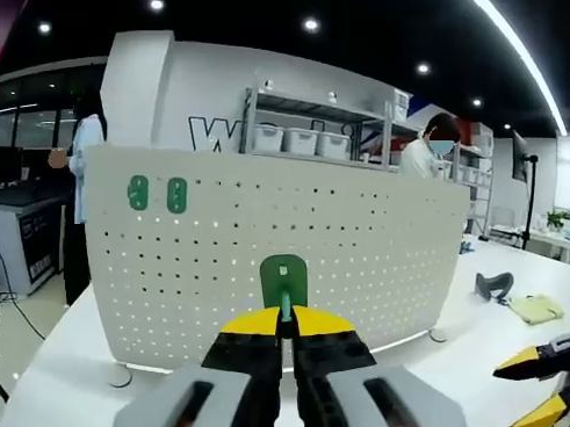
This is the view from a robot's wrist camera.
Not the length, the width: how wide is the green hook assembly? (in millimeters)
23 millimetres.
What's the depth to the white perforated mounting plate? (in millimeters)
367 millimetres.
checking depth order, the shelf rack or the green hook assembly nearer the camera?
The green hook assembly.
